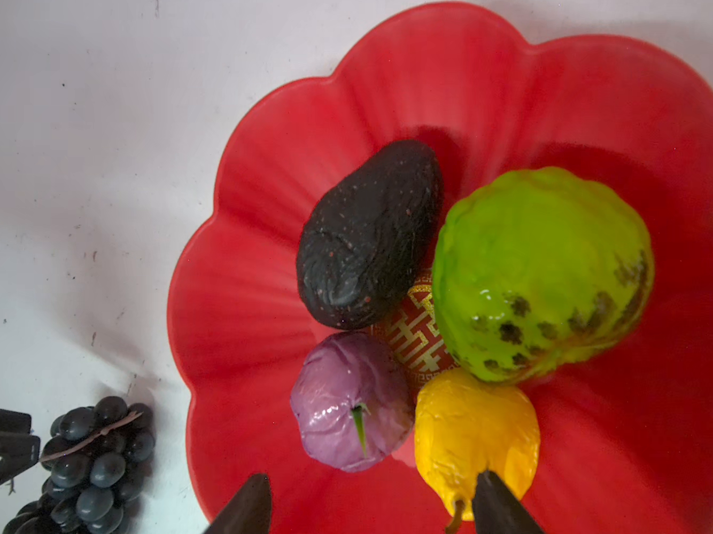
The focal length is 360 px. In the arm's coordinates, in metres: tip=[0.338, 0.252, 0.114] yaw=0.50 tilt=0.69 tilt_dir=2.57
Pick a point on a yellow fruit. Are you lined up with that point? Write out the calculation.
Yellow fruit: at (474, 429)
Going straight down, the gripper lands at: (418, 438)
Gap right in the picture ~ 0.023 m
Gap up in the picture ~ 0.006 m
Picture right, in the arm's axes = (cos(yaw), sin(yaw)) = (cos(0.50), sin(0.50)) = (0.878, 0.479)
Picture up, in the arm's axes = (-sin(yaw), cos(yaw)) = (-0.479, 0.878)
Move = gap right * picture right + gap up * picture up = 0.023 * (0.878, 0.479) + 0.006 * (-0.479, 0.878) = (0.017, 0.016) m
Goal = tip + move = (0.338, 0.252) + (0.017, 0.016) = (0.355, 0.268) m
Length of the move = sqrt(0.017**2 + 0.016**2) = 0.023 m
Lined up (within 0.02 m)? 0.023 >= 0.02, so no
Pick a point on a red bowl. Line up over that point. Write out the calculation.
Red bowl: at (658, 135)
Going straight down, the gripper lands at: (418, 438)
Gap right in the picture ~ 0.090 m
Gap up in the picture ~ 0.105 m
Picture right, in the arm's axes = (cos(yaw), sin(yaw)) = (cos(0.50), sin(0.50)) = (0.878, 0.479)
Picture up, in the arm's axes = (-sin(yaw), cos(yaw)) = (-0.479, 0.878)
Move = gap right * picture right + gap up * picture up = 0.090 * (0.878, 0.479) + 0.105 * (-0.479, 0.878) = (0.029, 0.135) m
Goal = tip + move = (0.338, 0.252) + (0.029, 0.135) = (0.367, 0.387) m
Length of the move = sqrt(0.029**2 + 0.135**2) = 0.138 m
Lined up before moving (within 0.02 m)? 0.138 >= 0.02, so no
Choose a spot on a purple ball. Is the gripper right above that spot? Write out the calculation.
Purple ball: at (351, 402)
Going straight down, the gripper lands at: (418, 438)
Gap right in the picture ~ -0.025 m
Gap up in the picture ~ 0.014 m
Picture right, in the arm's axes = (cos(yaw), sin(yaw)) = (cos(0.50), sin(0.50)) = (0.878, 0.479)
Picture up, in the arm's axes = (-sin(yaw), cos(yaw)) = (-0.479, 0.878)
Move = gap right * picture right + gap up * picture up = -0.025 * (0.878, 0.479) + 0.014 * (-0.479, 0.878) = (-0.029, 0.000) m
Goal = tip + move = (0.338, 0.252) + (-0.029, 0.000) = (0.309, 0.252) m
Length of the move = sqrt((-0.029)**2 + 0.000**2) = 0.029 m
Lined up (within 0.02 m)? 0.029 >= 0.02, so no
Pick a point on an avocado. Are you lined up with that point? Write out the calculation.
Avocado: at (367, 234)
Going straight down, the gripper lands at: (418, 438)
Gap right in the picture ~ -0.017 m
Gap up in the picture ~ 0.078 m
Picture right, in the arm's axes = (cos(yaw), sin(yaw)) = (cos(0.50), sin(0.50)) = (0.878, 0.479)
Picture up, in the arm's axes = (-sin(yaw), cos(yaw)) = (-0.479, 0.878)
Move = gap right * picture right + gap up * picture up = -0.017 * (0.878, 0.479) + 0.078 * (-0.479, 0.878) = (-0.052, 0.060) m
Goal = tip + move = (0.338, 0.252) + (-0.052, 0.060) = (0.286, 0.312) m
Length of the move = sqrt((-0.052)**2 + 0.060**2) = 0.079 m
Lined up (within 0.02 m)? 0.079 >= 0.02, so no
